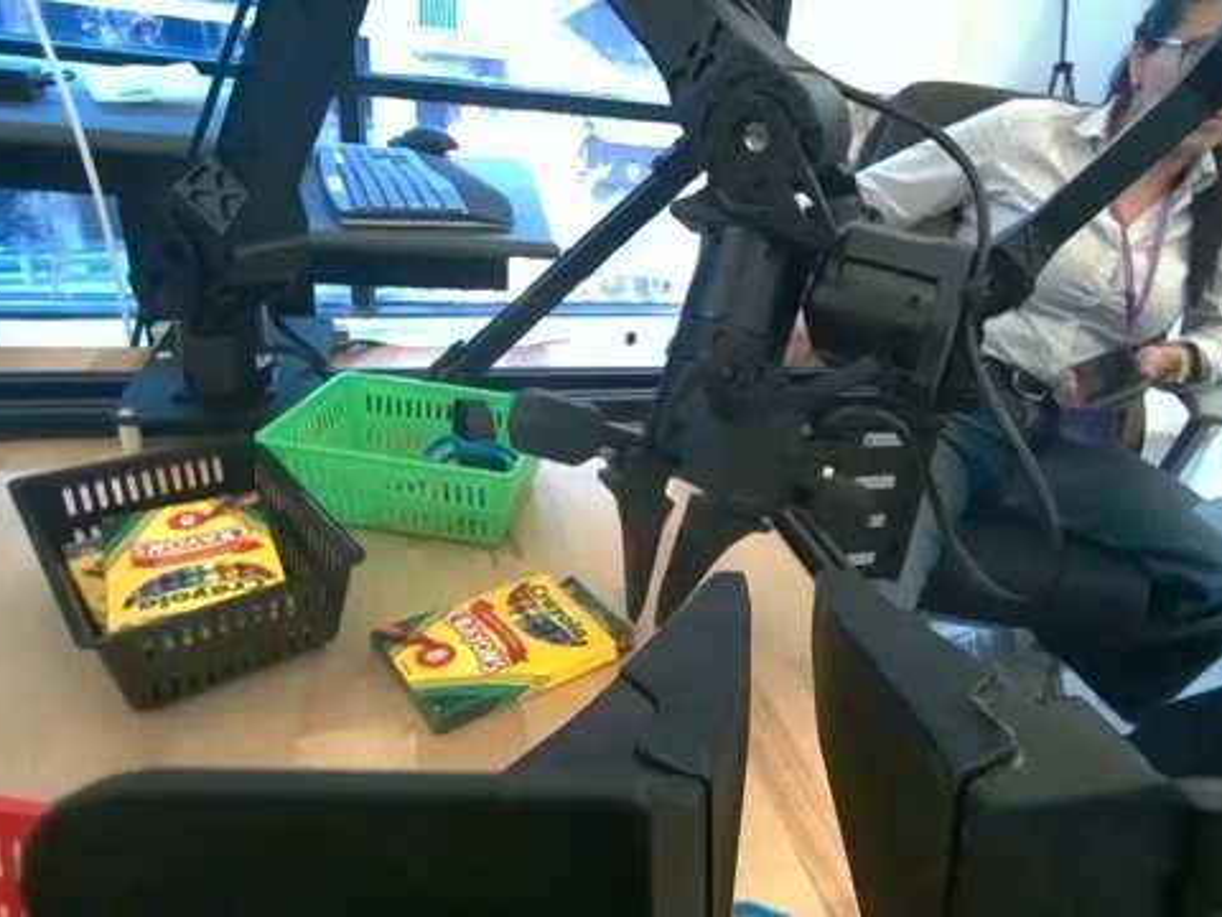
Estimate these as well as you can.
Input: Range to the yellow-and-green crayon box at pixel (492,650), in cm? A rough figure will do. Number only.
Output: 39
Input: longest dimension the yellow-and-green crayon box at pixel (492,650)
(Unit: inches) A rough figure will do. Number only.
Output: 4
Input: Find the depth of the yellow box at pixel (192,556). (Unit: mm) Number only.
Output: 392
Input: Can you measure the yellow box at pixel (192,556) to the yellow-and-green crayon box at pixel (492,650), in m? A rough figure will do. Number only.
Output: 0.15
